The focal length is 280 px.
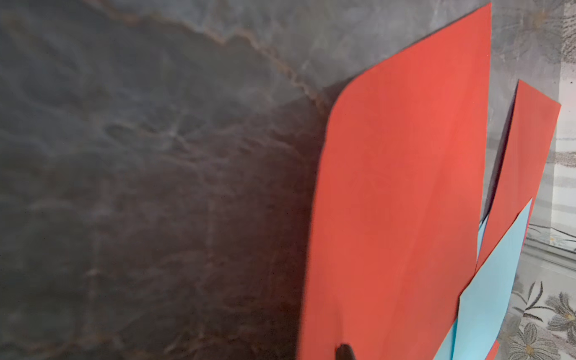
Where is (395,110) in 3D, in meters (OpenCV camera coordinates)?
(0.038, -0.023, 0.096)

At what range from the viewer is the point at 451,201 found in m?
0.14

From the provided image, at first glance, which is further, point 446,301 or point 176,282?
point 446,301

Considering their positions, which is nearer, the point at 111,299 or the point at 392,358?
the point at 111,299

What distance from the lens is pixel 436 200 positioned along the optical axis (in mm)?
128

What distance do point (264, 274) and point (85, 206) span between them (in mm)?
43

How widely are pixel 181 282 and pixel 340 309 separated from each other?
0.06m

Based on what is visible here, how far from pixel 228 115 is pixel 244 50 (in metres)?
0.01

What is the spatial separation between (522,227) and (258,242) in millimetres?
340

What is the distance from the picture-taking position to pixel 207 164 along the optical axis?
6.4 centimetres

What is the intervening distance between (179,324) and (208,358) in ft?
0.05

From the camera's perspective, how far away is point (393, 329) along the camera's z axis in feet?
0.42

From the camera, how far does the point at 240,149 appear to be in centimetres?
6.8

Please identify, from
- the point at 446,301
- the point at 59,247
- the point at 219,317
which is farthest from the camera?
the point at 446,301

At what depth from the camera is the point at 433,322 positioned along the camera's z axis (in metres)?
0.16

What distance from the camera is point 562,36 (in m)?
0.22

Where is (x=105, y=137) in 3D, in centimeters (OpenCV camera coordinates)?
(-3.0, -0.6, 5.4)

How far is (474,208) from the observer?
16.3 centimetres

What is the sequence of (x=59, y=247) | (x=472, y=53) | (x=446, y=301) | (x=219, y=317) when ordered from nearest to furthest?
(x=59, y=247) < (x=219, y=317) < (x=472, y=53) < (x=446, y=301)

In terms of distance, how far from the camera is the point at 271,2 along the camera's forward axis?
66mm

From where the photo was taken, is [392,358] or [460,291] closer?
[392,358]

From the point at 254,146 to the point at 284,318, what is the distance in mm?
51

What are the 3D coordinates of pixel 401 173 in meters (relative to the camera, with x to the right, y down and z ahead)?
(0.044, -0.002, 0.105)
